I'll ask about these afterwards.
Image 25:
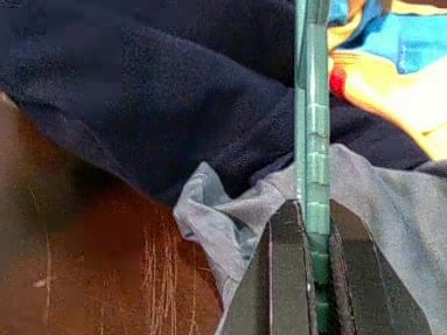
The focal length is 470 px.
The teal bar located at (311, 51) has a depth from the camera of ten centimetres.
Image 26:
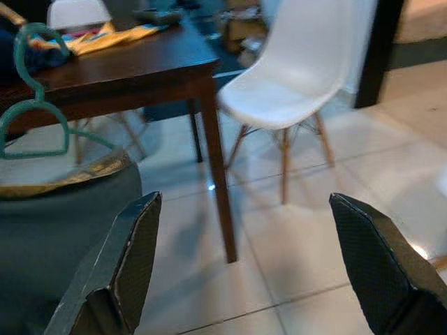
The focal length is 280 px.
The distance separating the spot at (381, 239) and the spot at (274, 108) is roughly ninety-four centimetres.
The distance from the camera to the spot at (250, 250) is one hundred centimetres.
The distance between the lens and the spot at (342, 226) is ten centimetres.
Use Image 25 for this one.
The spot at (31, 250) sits twenty-seven centimetres from the camera.
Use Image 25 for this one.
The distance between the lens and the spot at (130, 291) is twenty-three centimetres.
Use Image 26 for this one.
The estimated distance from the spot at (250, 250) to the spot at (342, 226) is ninety-four centimetres.
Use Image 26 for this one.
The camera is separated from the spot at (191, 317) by eighty-four centimetres.
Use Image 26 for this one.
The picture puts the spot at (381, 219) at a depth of nine centimetres.
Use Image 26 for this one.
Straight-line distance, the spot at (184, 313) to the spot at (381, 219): ninety centimetres.
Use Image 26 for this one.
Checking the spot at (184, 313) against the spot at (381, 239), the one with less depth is the spot at (381, 239).
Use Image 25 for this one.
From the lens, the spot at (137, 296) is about twenty-three centimetres away.
